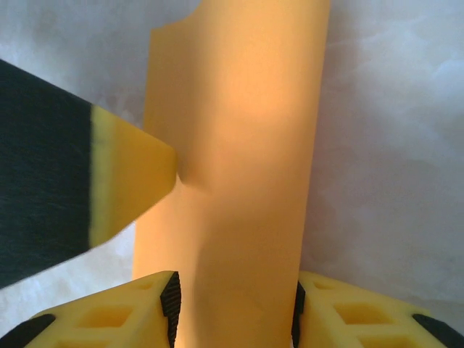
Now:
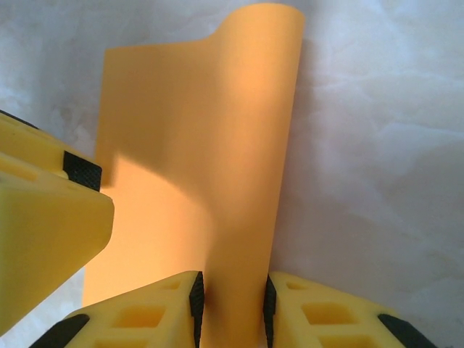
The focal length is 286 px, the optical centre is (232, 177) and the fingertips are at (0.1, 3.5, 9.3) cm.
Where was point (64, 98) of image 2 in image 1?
[110, 87]
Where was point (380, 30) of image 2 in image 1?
out of view
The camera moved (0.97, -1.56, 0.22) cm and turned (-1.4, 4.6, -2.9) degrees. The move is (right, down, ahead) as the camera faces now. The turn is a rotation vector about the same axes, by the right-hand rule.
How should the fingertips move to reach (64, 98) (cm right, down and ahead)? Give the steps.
Match in image 1: (110, 87)
Lens distortion: small
Without the rotation = (110, 87) rotated by (1.4, -4.6, 2.9) degrees = (86, 69)
Shift in y = 69 − 98 = -29 px
Pixels from centre = 69 − 177 = -108 px
Depth = (focal length × move down − pixels from centre × move ahead) / shift = (286 × (-1.56) − (-108) × 0.22) / (-29) = (-446.16 − (-23.76)) / (-29) = -422.4 / (-29) = 14.6 cm
Right of the camera = (x − centre x) × depth / focal length = (64 − 232) × 14.6 / 286 = -8.6 cm
Down from the camera = (y − centre y) × depth / focal length = (98 − 177) × 14.6 / 286 = -4.0 cm
Offset = (right, down, depth) − fingertips = (-8.6, -4.0, 14.6) − (0.1, 3.5, 9.3) = (-8.7, -7.5, 5.3) cm
Between the fingers? no
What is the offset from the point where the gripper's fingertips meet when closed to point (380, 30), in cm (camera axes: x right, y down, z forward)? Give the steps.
Match in image 1: out of view, so can't triangulate
Depth ≈ 7.9 cm
Right of the camera = (x − centre x) × depth / focal length = (380 − 232) × 7.9 / 286 = 4.1 cm
Down from the camera = (y − centre y) × depth / focal length = (30 − 177) × 7.9 / 286 = -4.1 cm
Offset = (right, down, depth) − fingertips = (4.1, -4.1, 7.9) − (0.1, 3.5, 9.3) = (4.0, -7.6, -1.4) cm
Between the fingers? no
